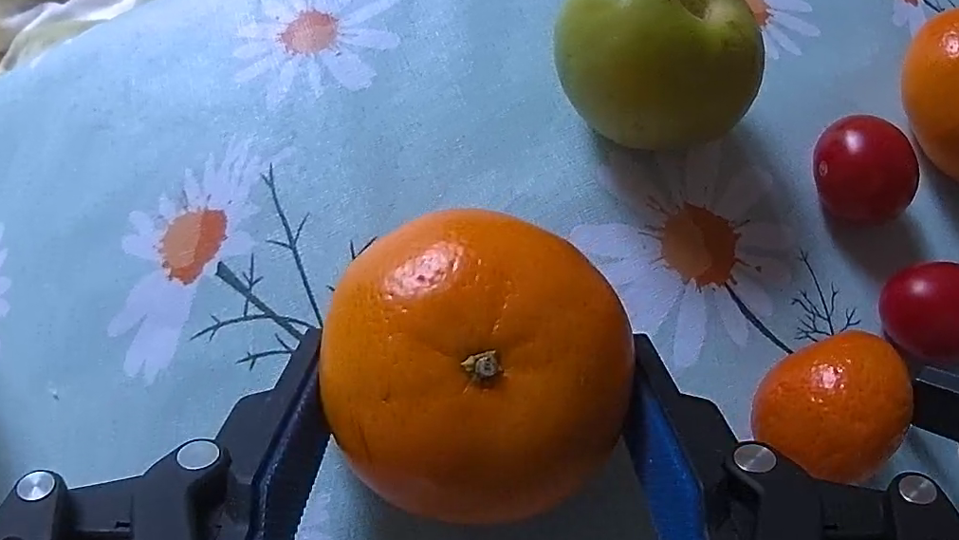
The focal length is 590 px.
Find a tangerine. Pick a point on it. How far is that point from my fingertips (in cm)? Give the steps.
Where the fingertips would meet: at (476, 348), depth ≈ 13.1 cm
Tangerine: at (474, 348), depth ≈ 8.6 cm
Ahead = object depth − fingertip depth = 8.6 − 13.1 = -4.5 cm
Right of the fingertips ≈ 0.0 cm
Down from the fingertips ≈ -1.2 cm
Distance = √(ahead² + right² + down²) = √((-4.5)² + 0.0² + (-1.2)²) = 4.7 cm
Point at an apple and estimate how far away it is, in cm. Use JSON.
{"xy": [659, 44], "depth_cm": 11.8}
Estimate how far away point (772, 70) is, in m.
0.170
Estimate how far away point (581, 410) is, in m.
0.087
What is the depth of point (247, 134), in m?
0.158
